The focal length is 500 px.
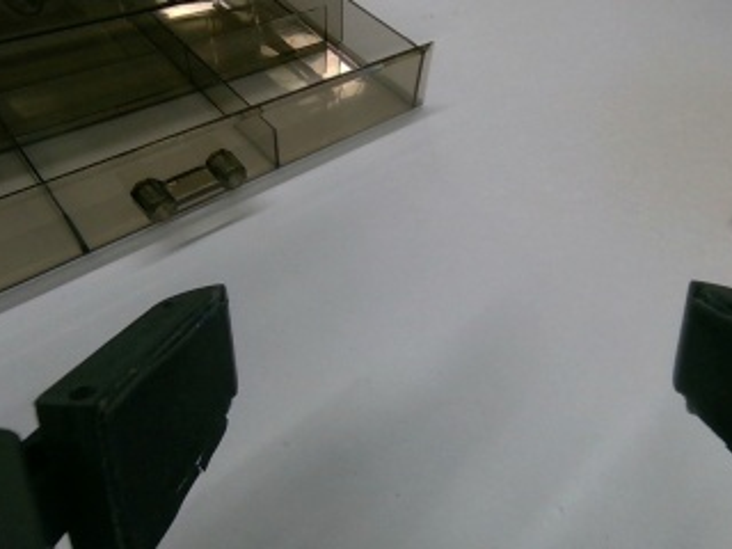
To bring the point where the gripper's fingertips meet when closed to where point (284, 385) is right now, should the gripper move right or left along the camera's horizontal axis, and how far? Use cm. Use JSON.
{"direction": "left", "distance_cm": 4.1}

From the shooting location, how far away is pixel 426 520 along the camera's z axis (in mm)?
120

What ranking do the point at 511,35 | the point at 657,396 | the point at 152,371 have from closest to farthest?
the point at 152,371 → the point at 657,396 → the point at 511,35

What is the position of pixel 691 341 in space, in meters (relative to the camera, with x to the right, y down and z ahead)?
(0.056, 0.012, 0.081)

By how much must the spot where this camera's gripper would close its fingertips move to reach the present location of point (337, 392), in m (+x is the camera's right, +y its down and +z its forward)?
(-0.026, 0.025, 0.028)

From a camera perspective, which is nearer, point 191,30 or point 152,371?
point 152,371

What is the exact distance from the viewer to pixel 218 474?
12.5 cm

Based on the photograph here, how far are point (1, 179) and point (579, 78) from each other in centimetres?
26.4

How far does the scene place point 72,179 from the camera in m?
0.14

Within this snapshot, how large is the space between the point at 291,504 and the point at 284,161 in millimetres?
125

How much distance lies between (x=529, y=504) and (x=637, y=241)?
11.3cm

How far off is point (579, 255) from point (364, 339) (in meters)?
0.09

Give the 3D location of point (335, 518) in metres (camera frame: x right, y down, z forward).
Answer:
(-0.007, 0.059, 0.120)

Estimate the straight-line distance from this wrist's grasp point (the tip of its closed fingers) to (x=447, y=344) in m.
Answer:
0.04

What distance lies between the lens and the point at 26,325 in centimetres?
14.9

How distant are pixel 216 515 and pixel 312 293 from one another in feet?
0.22

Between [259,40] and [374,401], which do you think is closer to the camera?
[374,401]

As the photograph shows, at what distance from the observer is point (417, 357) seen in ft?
0.48

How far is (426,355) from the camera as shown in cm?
14.8

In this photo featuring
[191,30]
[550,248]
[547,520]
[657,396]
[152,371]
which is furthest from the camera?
[191,30]

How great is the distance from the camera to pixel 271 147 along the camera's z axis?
0.18 meters

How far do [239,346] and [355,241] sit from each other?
5.5 cm

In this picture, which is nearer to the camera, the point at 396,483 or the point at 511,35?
the point at 396,483

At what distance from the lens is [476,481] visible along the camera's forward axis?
0.13m

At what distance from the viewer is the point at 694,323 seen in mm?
80

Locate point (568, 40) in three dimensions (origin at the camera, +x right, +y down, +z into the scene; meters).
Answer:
(0.120, -0.139, 0.285)

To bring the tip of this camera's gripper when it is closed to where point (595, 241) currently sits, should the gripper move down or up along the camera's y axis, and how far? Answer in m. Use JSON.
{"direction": "up", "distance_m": 0.020}
